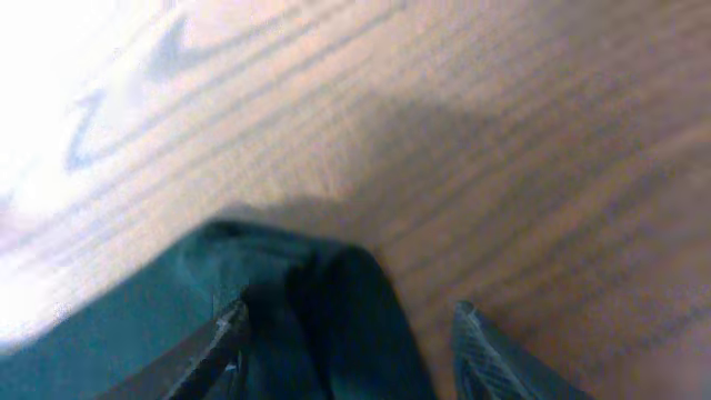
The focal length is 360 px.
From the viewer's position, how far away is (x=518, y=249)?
0.094 meters

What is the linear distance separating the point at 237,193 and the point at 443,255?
0.087 metres

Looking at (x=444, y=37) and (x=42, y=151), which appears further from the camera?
(x=42, y=151)

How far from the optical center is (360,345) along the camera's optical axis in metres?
0.108

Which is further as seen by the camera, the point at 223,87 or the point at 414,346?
the point at 223,87

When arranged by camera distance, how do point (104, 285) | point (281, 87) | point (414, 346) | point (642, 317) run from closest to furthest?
point (642, 317)
point (414, 346)
point (281, 87)
point (104, 285)

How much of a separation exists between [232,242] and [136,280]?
69mm

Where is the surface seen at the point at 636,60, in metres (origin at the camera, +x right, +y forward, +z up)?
(0.071, 0.089, 0.034)

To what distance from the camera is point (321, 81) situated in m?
0.137

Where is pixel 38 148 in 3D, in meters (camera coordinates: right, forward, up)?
(-0.216, 0.246, 0.034)

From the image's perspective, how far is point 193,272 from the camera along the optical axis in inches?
5.61

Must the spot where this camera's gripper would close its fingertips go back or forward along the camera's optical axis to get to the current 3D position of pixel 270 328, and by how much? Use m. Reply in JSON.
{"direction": "forward", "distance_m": 0.022}

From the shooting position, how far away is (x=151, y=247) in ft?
0.548

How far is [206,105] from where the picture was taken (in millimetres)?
167

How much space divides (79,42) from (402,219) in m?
0.270

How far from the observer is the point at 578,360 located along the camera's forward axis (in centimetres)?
8.4

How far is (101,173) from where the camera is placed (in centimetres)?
20.1

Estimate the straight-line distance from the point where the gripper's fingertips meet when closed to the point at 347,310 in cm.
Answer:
1.7

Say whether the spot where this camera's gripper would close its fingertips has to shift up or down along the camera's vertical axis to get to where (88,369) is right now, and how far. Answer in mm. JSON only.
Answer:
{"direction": "down", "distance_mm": 47}

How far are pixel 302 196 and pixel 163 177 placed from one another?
0.276 ft

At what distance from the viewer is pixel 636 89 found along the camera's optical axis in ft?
0.290

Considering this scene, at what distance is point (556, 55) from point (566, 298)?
0.213 ft

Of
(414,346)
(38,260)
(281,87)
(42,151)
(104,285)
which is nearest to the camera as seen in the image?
(414,346)

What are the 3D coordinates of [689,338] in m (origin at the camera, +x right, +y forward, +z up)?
(0.071, 0.076, -0.030)

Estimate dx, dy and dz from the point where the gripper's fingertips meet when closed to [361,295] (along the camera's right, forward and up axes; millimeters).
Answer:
(3, 16, 5)

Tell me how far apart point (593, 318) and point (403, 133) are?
7.1cm

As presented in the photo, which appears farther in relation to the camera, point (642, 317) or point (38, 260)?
point (38, 260)
